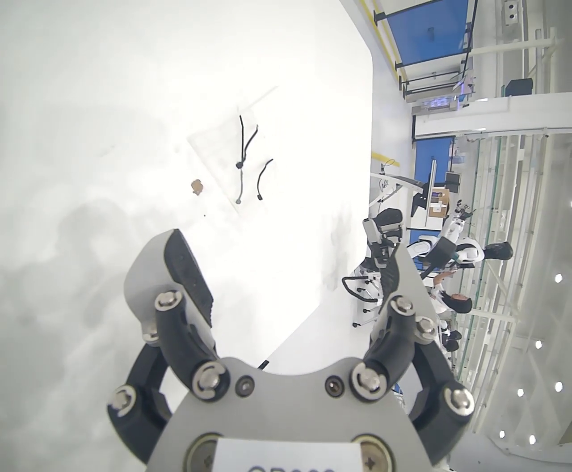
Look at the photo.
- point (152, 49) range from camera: 15 centimetres.
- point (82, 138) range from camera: 12 centimetres.
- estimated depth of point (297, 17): 29 centimetres.
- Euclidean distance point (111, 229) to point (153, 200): 4 centimetres.
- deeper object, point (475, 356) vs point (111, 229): Point (475, 356).
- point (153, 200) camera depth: 16 centimetres.
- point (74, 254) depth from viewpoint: 13 centimetres.
